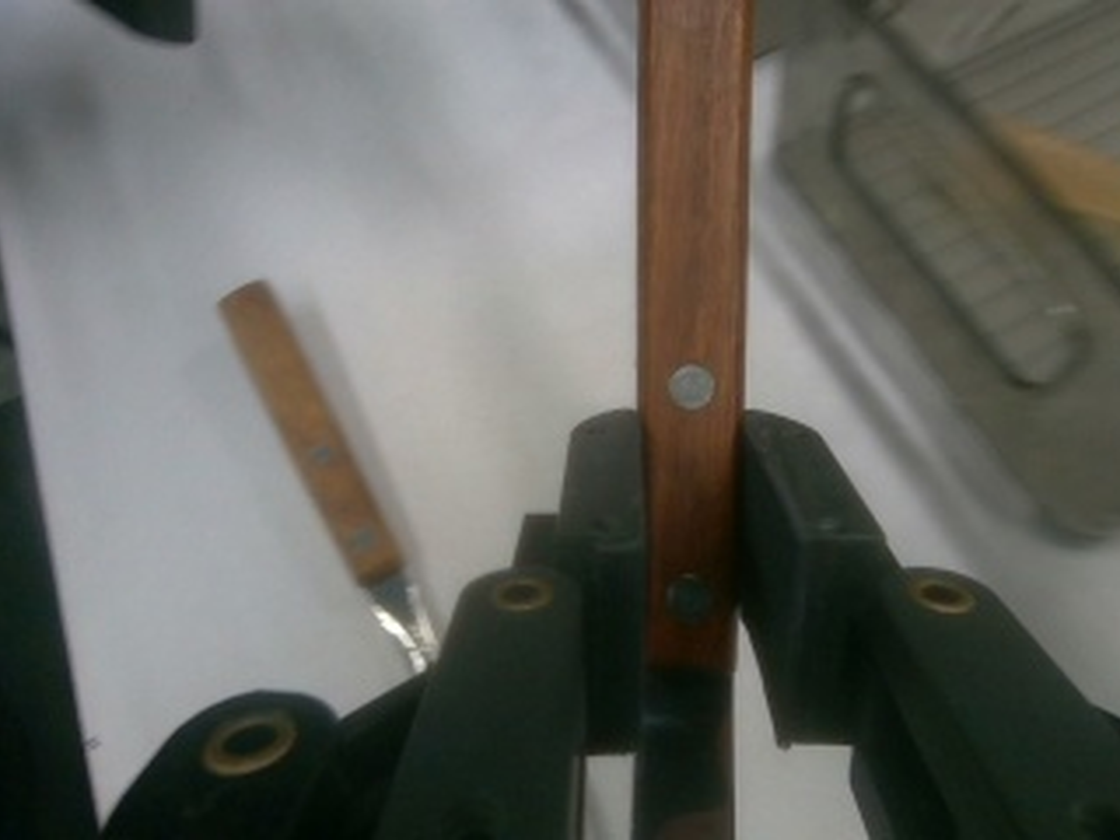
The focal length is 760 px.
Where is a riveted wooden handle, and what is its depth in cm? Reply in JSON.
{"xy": [694, 264], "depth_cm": 8.5}
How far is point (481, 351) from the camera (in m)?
0.227
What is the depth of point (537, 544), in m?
0.082
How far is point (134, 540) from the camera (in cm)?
21.4
